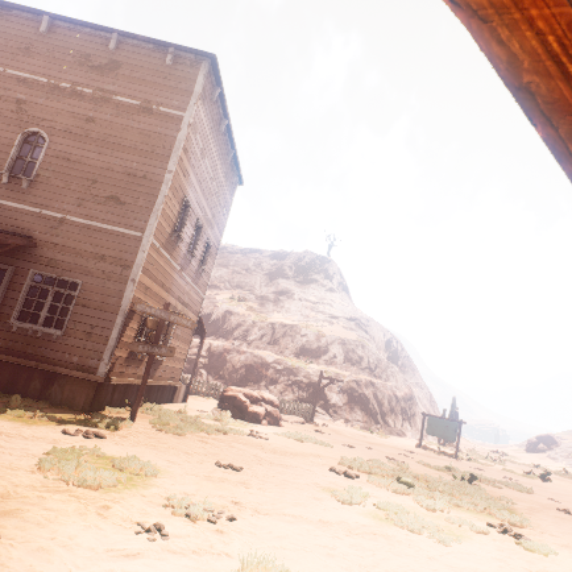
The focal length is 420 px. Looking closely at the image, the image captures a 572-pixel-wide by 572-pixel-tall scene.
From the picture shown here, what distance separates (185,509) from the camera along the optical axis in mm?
5630

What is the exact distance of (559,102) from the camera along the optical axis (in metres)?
0.55

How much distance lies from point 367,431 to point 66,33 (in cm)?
2388

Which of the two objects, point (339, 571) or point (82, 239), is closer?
point (339, 571)

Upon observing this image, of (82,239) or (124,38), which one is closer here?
(82,239)

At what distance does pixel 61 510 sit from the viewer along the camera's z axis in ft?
16.1

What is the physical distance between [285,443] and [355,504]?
5.96 meters

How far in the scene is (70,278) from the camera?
12072mm

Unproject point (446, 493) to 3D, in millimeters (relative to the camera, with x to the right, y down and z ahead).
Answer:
(4257, 5513, 10637)

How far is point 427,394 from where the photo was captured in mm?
51256

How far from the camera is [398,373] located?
113 ft

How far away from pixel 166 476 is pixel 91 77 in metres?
12.1

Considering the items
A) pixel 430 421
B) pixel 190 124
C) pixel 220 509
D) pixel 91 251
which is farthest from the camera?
pixel 430 421

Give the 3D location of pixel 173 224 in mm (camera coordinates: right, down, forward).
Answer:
(-3546, -1927, 14026)

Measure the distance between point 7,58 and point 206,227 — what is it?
25.8 ft

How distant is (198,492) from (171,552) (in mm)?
2371

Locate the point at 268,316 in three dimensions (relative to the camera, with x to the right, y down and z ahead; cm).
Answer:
(-154, 311, 4110)

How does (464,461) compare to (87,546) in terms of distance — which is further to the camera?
(464,461)

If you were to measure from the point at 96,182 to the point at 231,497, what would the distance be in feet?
32.3

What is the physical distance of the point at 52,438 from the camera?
26.3ft

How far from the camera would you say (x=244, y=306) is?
1632 inches

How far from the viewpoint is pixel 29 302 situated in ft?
39.8

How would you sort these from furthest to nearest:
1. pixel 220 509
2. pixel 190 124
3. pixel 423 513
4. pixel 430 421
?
pixel 430 421
pixel 190 124
pixel 423 513
pixel 220 509
